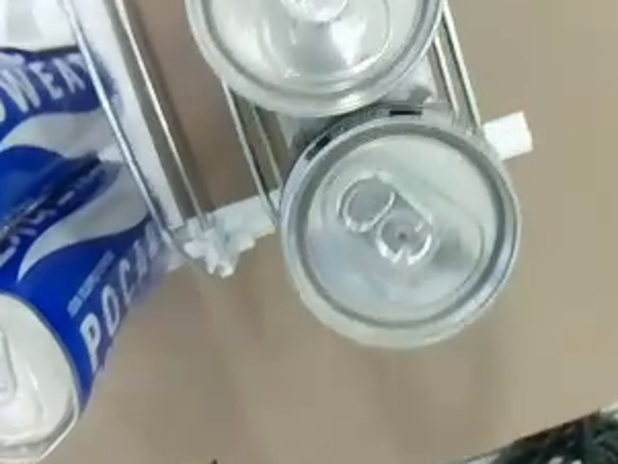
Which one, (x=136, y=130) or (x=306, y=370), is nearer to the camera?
(x=136, y=130)

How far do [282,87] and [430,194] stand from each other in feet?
0.130

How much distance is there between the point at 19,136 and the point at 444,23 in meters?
0.175

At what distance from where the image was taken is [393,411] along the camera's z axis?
0.348 m

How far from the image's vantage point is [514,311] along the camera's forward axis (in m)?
0.331

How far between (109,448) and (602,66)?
296 millimetres

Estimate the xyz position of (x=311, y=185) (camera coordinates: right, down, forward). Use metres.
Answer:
(0.000, -0.010, 0.163)

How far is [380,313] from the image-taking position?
0.170 metres

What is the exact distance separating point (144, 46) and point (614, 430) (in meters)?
0.410

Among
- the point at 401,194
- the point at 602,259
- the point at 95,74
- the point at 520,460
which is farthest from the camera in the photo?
the point at 520,460

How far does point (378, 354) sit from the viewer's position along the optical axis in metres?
0.338

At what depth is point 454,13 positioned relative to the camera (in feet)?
0.953

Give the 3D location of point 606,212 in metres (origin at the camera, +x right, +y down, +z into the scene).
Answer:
(0.134, -0.010, 0.315)

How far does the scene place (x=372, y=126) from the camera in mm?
158

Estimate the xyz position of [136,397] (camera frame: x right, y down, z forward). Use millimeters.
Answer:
(-85, 78, 346)

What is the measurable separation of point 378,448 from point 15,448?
8.10 inches

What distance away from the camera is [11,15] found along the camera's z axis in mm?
287

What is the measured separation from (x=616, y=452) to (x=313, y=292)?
410 millimetres

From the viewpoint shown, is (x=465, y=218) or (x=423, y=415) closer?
(x=465, y=218)

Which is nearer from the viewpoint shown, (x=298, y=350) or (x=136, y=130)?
(x=136, y=130)

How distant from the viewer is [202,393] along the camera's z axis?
345 millimetres

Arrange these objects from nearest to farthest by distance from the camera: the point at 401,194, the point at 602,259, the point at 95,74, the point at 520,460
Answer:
1. the point at 401,194
2. the point at 95,74
3. the point at 602,259
4. the point at 520,460

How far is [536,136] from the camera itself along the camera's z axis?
12.04 inches
